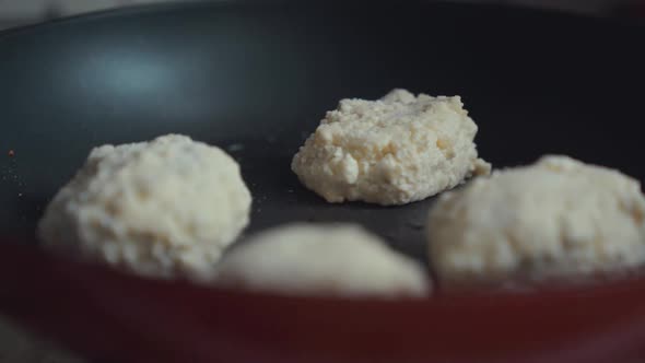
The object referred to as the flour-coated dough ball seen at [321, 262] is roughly 0.060m long.
